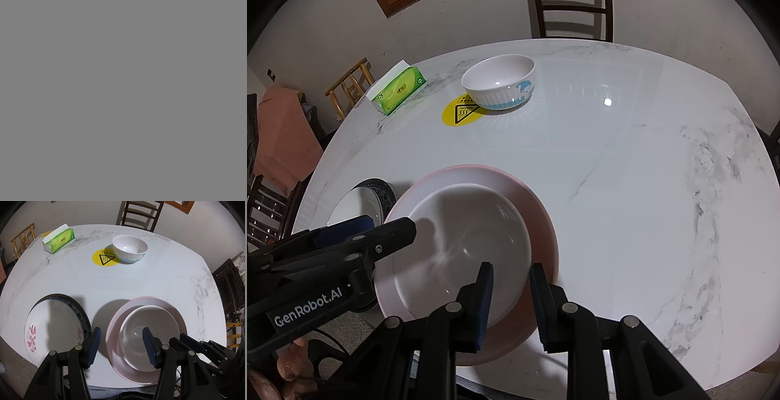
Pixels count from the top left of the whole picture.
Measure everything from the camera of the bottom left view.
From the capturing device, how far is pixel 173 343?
0.13 meters

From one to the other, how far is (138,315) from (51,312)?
199 mm

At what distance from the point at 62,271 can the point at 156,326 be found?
312 millimetres

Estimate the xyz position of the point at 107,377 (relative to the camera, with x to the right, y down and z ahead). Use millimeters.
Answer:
(-32, 167, 169)

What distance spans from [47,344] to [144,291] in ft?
0.96

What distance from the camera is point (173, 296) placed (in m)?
0.27

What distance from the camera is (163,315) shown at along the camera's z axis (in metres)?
0.16

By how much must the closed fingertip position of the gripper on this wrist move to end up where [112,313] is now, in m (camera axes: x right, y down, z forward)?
(-0.023, -0.015, 0.094)

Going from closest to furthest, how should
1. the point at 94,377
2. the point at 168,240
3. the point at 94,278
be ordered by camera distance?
the point at 94,377
the point at 94,278
the point at 168,240

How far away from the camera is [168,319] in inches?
6.27

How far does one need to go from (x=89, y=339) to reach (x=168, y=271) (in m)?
0.35

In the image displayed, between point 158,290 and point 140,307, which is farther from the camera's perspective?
point 158,290

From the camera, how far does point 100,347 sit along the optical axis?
19.3cm

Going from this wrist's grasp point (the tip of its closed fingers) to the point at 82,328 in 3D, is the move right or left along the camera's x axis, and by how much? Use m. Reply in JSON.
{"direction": "left", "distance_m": 0.077}

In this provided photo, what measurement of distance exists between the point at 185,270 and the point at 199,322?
24.0 cm

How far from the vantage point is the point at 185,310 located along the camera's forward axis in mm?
260

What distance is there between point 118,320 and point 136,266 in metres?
0.22

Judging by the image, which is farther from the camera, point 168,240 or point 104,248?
point 168,240

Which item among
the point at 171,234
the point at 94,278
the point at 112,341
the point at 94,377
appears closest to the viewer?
the point at 112,341

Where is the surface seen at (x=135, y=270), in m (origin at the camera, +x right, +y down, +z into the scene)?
(0.041, -0.107, 0.282)

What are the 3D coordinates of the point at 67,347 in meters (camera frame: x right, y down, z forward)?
(-0.123, 0.096, 0.172)

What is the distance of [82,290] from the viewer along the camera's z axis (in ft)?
0.77

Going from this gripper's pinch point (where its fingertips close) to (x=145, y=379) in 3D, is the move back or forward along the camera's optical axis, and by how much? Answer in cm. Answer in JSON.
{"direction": "back", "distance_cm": 2.8}

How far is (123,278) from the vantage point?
0.869 feet

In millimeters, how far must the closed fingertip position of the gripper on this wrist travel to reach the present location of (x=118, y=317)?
19

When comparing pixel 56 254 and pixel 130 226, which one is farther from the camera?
pixel 130 226

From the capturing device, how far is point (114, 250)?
0.25 m
